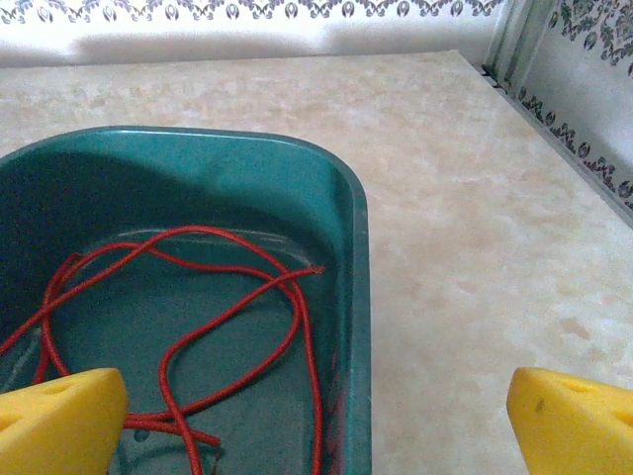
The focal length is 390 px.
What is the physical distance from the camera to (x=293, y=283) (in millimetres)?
199

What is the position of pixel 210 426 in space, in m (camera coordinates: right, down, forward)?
(-0.043, 0.074, 0.156)

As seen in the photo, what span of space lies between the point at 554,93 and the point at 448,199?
0.248 m

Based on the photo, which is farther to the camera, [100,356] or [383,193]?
[383,193]

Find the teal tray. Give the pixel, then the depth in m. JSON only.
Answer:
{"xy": [198, 168], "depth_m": 0.195}

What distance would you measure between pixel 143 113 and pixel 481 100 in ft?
0.996

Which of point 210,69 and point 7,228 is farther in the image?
point 210,69

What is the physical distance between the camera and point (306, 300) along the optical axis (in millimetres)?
195

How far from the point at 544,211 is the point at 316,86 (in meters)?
0.229

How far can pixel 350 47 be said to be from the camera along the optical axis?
1.424ft

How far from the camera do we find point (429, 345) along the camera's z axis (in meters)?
0.186

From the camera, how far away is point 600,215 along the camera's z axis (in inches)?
10.02

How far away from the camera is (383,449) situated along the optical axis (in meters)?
0.154

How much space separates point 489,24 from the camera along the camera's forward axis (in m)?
0.434

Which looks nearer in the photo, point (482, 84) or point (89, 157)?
point (89, 157)

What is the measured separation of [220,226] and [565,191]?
0.236 meters

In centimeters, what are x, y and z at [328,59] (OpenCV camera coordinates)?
(1.3, -19.4, 41.3)

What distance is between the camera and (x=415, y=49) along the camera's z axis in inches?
17.50
